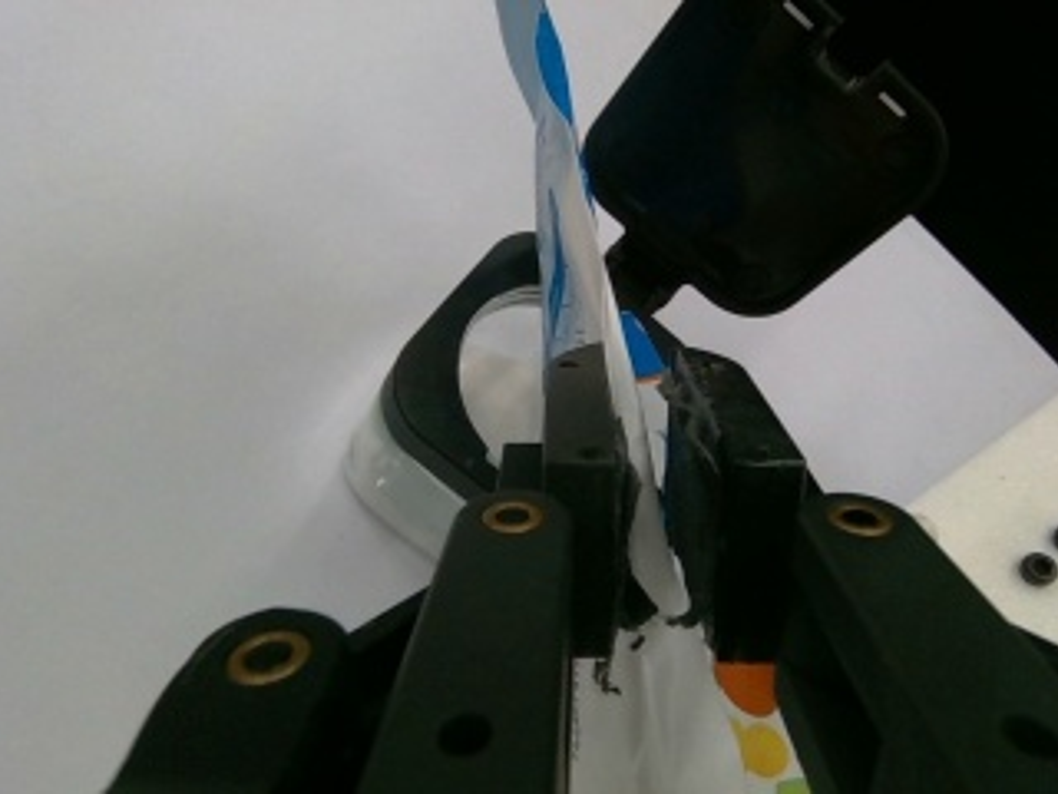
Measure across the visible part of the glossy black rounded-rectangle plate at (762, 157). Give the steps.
True span ≈ 7.3 cm
Edge pixels: (650, 46), (855, 252)
Span in pixels = √((855 − 650)² + (252 − 46)²) = 291 px
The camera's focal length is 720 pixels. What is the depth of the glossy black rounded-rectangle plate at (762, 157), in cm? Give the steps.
Distance = focal length × true span ÷ span in pixels = 720 × 7.3 ÷ 291 = 18.1 cm
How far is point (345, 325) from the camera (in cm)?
25.4
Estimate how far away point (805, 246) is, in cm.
18.7
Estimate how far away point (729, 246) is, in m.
0.195
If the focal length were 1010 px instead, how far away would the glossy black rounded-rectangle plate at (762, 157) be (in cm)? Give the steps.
Distance = focal length × true span ÷ span in pixels = 1010 × 7.3 ÷ 291 = 25.3 cm
